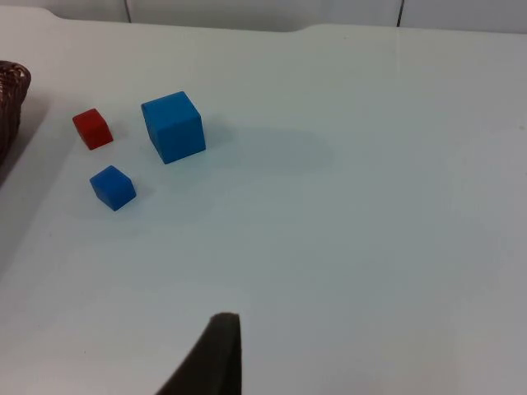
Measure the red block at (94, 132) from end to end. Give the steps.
Real span ≈ 4.0 cm
Edges: (85, 112), (100, 146)
Span in the image = √((100 - 85)² + (146 - 112)²) = 37 px
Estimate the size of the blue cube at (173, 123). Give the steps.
Real span ≈ 6.7 cm
Edges: (165, 96), (184, 156)
Span in the image = √((184 - 165)² + (156 - 96)²) = 63 px
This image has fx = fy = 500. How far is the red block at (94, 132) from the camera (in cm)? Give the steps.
Distance = focal length × real span / span in the image = 500 × 4.0 / 37 = 54.1 cm
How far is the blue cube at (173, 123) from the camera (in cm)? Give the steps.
Distance = focal length × real span / span in the image = 500 × 6.7 / 63 = 53.2 cm
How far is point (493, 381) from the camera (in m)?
0.39
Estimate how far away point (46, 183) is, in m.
0.53
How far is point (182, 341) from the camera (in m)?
0.41
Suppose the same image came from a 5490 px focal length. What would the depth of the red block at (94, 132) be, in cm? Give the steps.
Distance = focal length × real span / span in the image = 5490 × 4.0 / 37 = 593.5 cm
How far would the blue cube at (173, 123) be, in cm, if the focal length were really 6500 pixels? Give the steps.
Distance = focal length × real span / span in the image = 6500 × 6.7 / 63 = 691.3 cm
